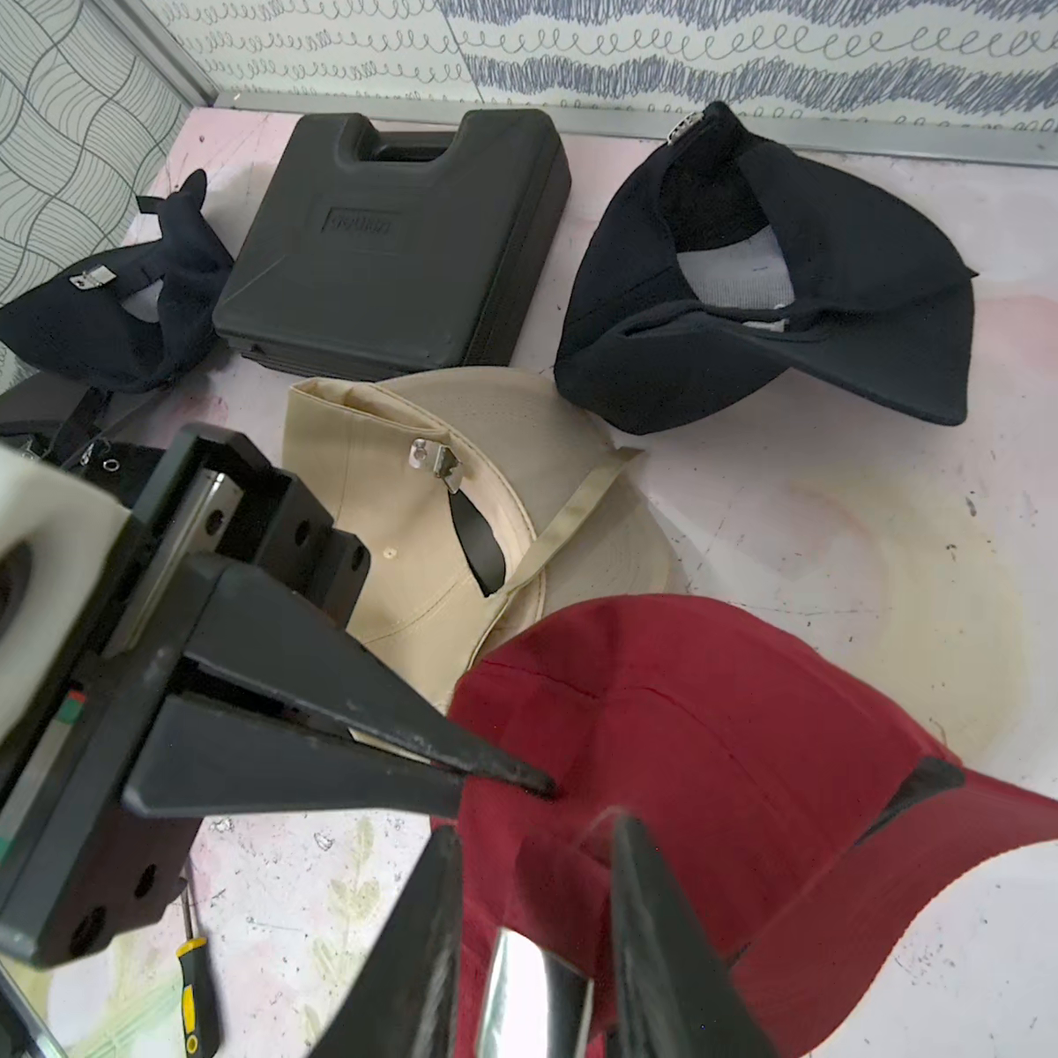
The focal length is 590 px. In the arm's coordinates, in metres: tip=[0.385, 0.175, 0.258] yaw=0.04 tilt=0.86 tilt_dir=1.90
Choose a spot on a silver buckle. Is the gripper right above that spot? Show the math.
Silver buckle: at (532, 990)
Where the gripper would land: (534, 853)
Gap right in the image ≈ 0.001 m
Gap up in the image ≈ -0.017 m
Image right, in the arm's axes = (cos(yaw), sin(yaw)) = (cos(0.04), sin(0.04)) = (0.999, 0.040)
Image up, in the arm's axes = (-sin(yaw), cos(yaw)) = (-0.040, 0.999)
Move = gap right × image right + gap up × image up = 0.001 × (0.999, 0.040) + (-0.017) × (-0.040, 0.999) = (0.002, -0.017) m
Goal = tip + move = (0.385, 0.175) + (0.002, -0.017) = (0.387, 0.158) m
Distance to move = √(0.002² + (-0.017)²) = 0.017 m
Lined up (within 0.02 m)? 0.017 < 0.02, so yes
